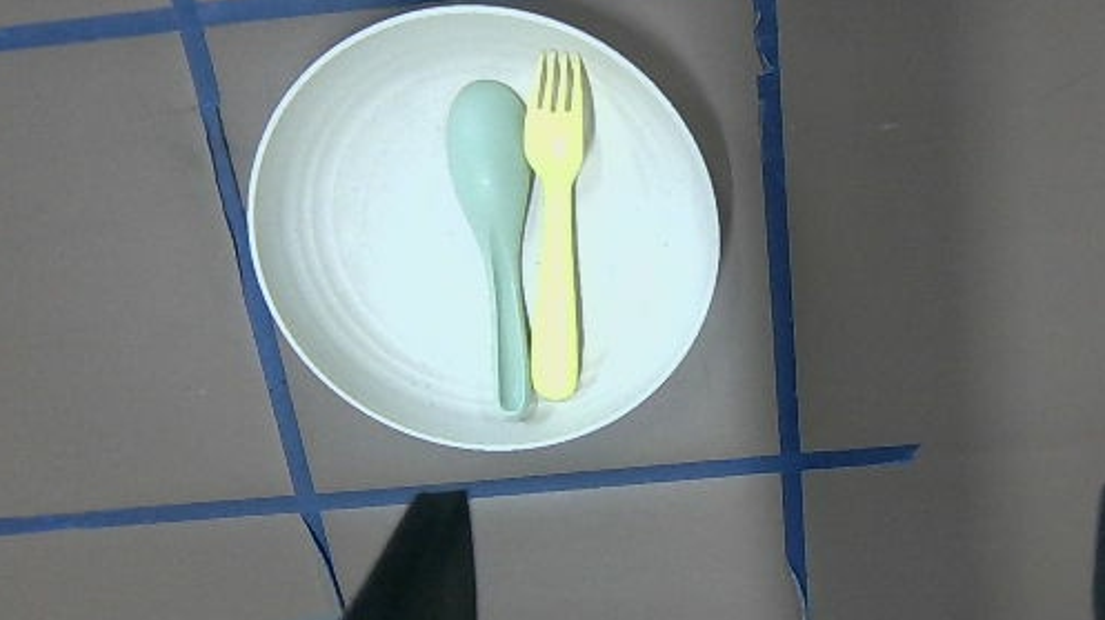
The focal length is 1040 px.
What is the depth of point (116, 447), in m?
0.495
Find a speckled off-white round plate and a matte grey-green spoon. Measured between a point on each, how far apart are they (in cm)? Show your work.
Speckled off-white round plate: at (370, 274), depth ≈ 46.6 cm
Matte grey-green spoon: at (490, 165), depth ≈ 43.6 cm
Offset in the image plane ≈ 7.6 cm
Depth offset = 46.6 - 43.6 = 3.0 cm
Straight-line distance = sqrt(offset in the image plane^2 + depth offset^2) = sqrt(7.6^2 + 3.0^2) = 8.2 cm
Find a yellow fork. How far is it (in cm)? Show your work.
Pixel: (552, 141)
Edges: (554, 54), (554, 398)
Apparent span = 398 - 54 = 344 px
Actual span ≈ 15.3 cm
Depth = focal length * actual span / apparent span = 1040 * 15.3 / 344 = 46.3 cm
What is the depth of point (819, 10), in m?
0.432
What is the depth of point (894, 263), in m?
0.471
